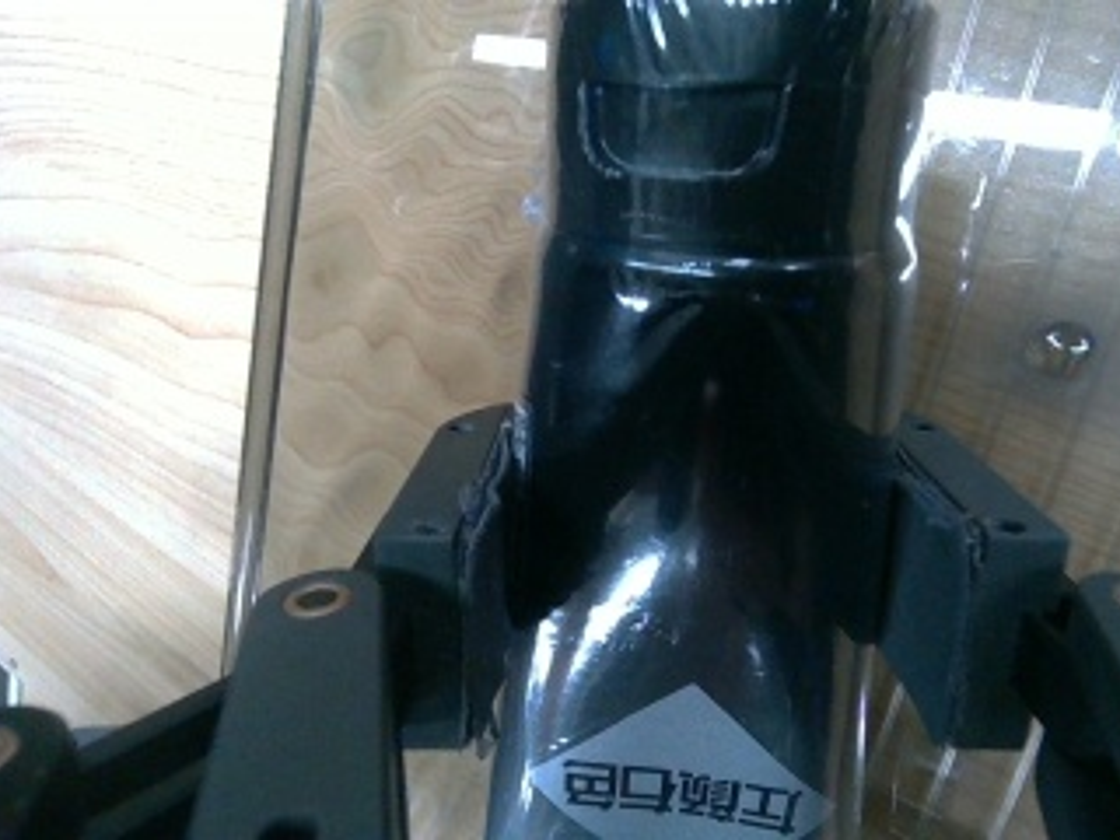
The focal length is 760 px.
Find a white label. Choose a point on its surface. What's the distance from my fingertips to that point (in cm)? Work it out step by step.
Where the fingertips would meet: pixel (677, 477), depth ≈ 11.2 cm
White label: pixel (673, 778), depth ≈ 7.6 cm
Forward = object depth - fingertip depth = 7.6 - 11.2 = -3.6 cm
Right of the fingertips ≈ -0.3 cm
Down from the fingertips ≈ 2.7 cm
Total distance = √(forward² + right² + down²) = √((-3.6)² + (-0.3)² + 2.7²) = 4.5 cm
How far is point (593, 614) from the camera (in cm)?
7.7
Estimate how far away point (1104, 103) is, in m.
0.105
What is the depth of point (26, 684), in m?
0.282
